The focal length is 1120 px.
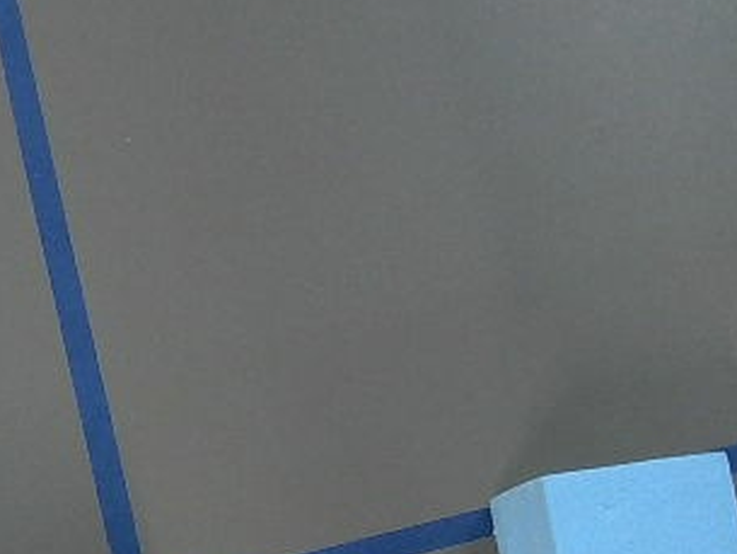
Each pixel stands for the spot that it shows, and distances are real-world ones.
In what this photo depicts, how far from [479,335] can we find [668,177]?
0.315 feet

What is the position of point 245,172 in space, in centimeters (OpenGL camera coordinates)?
(-4.5, 3.7, -40.9)

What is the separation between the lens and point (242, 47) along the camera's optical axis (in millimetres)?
422

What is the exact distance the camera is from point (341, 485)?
1.254ft

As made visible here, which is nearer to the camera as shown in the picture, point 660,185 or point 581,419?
point 581,419

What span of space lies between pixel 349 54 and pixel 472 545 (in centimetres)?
18.5

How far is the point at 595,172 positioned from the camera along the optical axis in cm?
42.7

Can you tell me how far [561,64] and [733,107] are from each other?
68 millimetres

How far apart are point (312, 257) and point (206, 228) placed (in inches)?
1.54

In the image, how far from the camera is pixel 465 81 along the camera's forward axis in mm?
431

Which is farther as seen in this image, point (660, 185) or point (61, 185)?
point (660, 185)

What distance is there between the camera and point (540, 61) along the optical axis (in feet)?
1.434

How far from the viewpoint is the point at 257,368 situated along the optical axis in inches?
15.33

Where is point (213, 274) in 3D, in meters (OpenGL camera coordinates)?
(-0.055, 0.001, -0.397)

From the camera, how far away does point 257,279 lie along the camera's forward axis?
1.307 ft

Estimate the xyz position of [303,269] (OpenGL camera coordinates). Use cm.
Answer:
(-2.3, 0.2, -40.2)

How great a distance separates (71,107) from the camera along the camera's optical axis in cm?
40.6

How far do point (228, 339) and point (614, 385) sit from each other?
14.0 centimetres

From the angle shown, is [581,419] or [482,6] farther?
[482,6]

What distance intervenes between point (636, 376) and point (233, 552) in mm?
158

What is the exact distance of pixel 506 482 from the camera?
1.281ft
